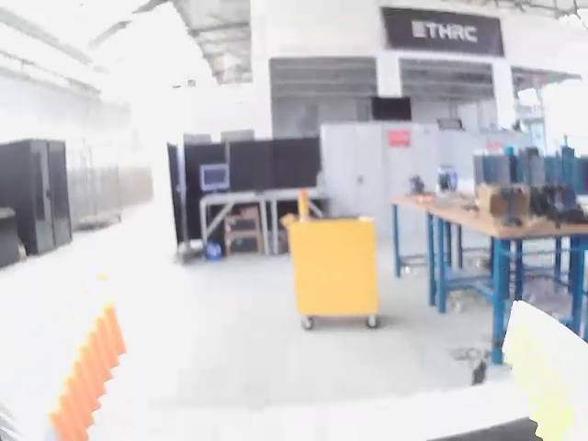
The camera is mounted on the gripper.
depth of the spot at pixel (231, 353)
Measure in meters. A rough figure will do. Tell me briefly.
3.9m, roughly.

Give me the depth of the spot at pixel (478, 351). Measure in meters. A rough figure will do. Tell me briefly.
Around 3.7m.

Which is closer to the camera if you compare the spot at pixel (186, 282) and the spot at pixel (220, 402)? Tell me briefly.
Closer: the spot at pixel (220, 402)

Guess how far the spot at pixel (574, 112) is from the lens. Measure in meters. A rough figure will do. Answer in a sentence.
I'd estimate 7.4m.

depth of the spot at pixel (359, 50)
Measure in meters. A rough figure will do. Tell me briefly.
Approximately 8.0m.

